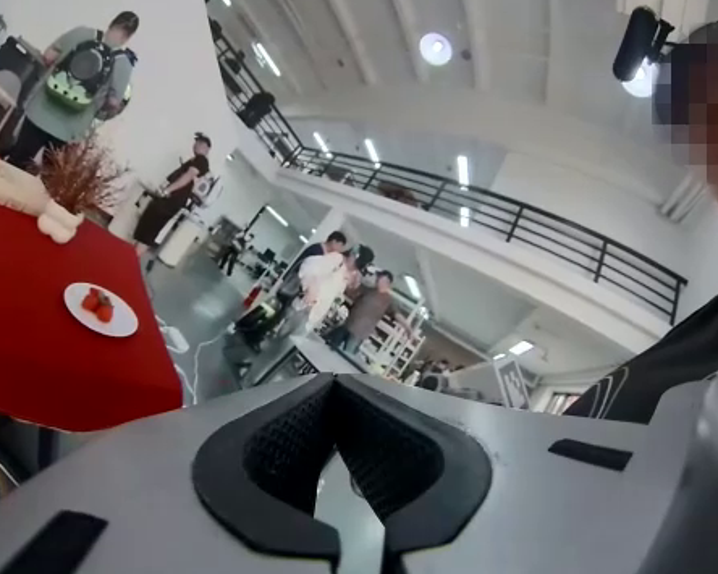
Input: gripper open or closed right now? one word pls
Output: Closed
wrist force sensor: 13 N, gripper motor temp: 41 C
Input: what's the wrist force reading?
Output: The wrist force sensor reads 13 N.
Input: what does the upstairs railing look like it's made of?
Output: It looks like black-painted metal.
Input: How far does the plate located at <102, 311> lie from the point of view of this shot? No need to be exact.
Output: 0.3 metres
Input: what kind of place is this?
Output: It's a large indoor workspace with white walls and an upper level behind a black railing.
